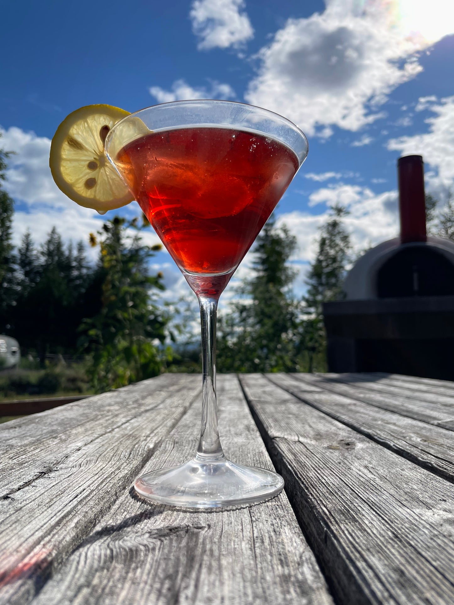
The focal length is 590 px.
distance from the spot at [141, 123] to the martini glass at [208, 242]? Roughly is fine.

I get 60 mm.

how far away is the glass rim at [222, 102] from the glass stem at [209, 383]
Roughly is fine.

My estimate is 121 mm.

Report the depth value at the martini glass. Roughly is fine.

Around 270 mm.

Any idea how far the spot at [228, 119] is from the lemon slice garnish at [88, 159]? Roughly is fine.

They're about 120 mm apart.

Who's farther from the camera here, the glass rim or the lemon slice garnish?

It would be the lemon slice garnish.

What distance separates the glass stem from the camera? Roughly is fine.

It's about 255 mm away.

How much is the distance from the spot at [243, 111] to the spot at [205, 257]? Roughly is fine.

Roughly 67 mm.

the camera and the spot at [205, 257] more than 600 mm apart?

no

